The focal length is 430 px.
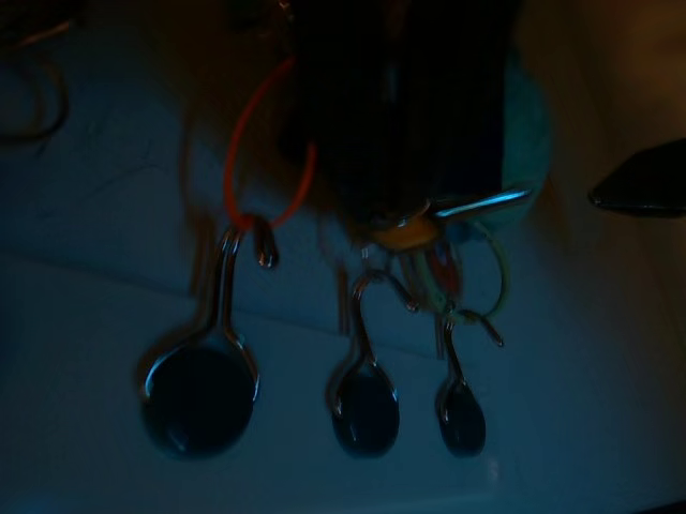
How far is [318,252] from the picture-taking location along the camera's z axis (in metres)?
0.12

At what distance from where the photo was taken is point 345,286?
0.12 metres

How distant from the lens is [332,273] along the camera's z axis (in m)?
0.12

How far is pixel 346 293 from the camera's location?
0.391 feet

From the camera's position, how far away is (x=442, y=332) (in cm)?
16.2

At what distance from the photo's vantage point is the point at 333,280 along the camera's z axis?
0.383 feet

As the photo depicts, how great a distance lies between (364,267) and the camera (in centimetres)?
12.3

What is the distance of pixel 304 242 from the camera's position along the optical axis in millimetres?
112

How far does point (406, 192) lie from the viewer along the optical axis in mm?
87
